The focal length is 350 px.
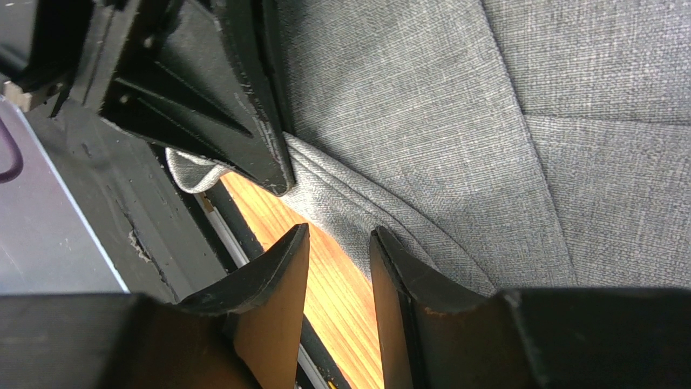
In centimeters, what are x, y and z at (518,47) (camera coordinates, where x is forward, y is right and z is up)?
(11.5, 5.9, 4.9)

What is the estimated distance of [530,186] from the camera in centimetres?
12.4

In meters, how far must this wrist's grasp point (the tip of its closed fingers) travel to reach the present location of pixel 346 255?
0.03

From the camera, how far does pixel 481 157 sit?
0.13m

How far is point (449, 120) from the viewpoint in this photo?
0.13 m

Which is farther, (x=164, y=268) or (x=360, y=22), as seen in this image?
(x=164, y=268)

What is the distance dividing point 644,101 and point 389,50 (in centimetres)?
8.4

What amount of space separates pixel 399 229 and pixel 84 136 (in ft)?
0.83

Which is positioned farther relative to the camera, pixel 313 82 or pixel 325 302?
pixel 325 302

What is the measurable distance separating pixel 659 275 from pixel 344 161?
119mm

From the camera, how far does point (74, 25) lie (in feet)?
0.32

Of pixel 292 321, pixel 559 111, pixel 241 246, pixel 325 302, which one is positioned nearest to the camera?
pixel 292 321

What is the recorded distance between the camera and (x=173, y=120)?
0.14 m

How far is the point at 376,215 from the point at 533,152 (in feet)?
0.21

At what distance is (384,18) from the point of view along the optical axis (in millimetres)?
131

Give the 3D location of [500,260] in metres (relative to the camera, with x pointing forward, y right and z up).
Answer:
(0.135, 0.062, -0.026)

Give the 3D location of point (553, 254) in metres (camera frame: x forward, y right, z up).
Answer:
(0.127, 0.078, -0.022)

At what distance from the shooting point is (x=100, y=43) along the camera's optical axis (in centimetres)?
9.9

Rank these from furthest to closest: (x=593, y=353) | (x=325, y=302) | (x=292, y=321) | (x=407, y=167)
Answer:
(x=325, y=302), (x=407, y=167), (x=292, y=321), (x=593, y=353)

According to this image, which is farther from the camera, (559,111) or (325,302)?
(325,302)

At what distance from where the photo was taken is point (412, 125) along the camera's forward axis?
13.6 centimetres

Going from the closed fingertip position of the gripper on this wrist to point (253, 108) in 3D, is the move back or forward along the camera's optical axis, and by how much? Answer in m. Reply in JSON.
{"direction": "back", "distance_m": 0.023}

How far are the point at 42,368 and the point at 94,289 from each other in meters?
0.36

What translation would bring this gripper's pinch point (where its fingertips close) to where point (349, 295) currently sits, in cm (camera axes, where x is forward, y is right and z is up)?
(3.4, 0.5, -3.7)

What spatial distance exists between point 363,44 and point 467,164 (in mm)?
62

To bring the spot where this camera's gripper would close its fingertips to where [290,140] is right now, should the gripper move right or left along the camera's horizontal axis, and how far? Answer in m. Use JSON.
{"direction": "left", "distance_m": 0.021}

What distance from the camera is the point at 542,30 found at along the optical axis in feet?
0.36
